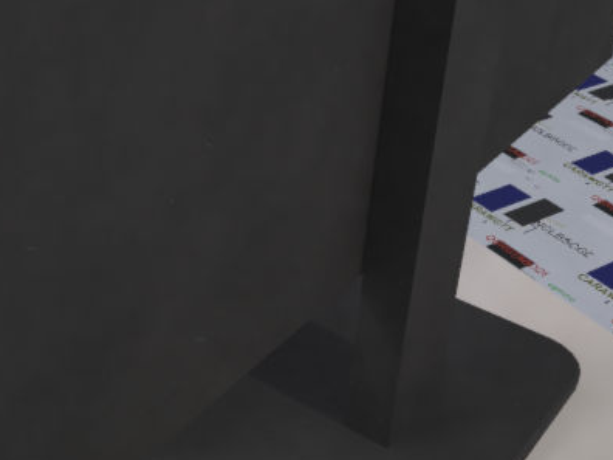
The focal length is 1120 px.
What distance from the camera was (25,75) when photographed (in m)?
0.283

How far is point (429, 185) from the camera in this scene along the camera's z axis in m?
0.480

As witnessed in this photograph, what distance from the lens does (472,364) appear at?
2.030 ft

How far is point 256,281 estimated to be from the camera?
434 millimetres

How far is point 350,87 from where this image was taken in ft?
1.455

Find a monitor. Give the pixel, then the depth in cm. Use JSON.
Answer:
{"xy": [141, 93], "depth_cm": 32.8}

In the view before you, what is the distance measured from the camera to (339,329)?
0.635 meters

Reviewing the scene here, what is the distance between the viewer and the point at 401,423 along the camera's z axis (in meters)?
0.564
